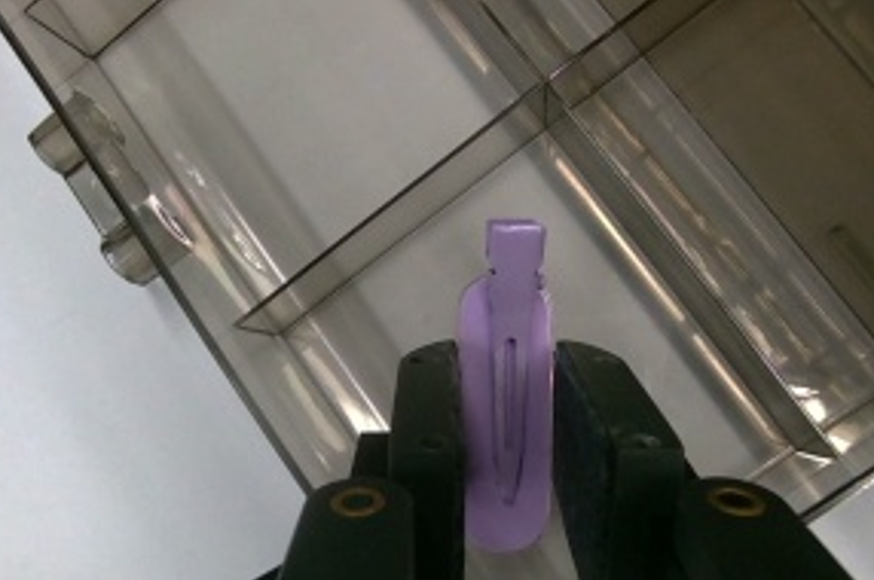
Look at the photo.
How far into the scene is the smoky drawer @ (661, 193), counting from the camera?
Answer:
Maybe 4.7 inches.
Longest visible extent of the purple hair clip @ (508, 377)?
Answer:
Roughly 1.8 inches.
What's the actual width across the purple hair clip @ (508, 377)?
Answer:
Around 0.5 inches across.
Report the depth value at the purple hair clip @ (508, 377).
Answer:
About 3.5 inches from the camera.
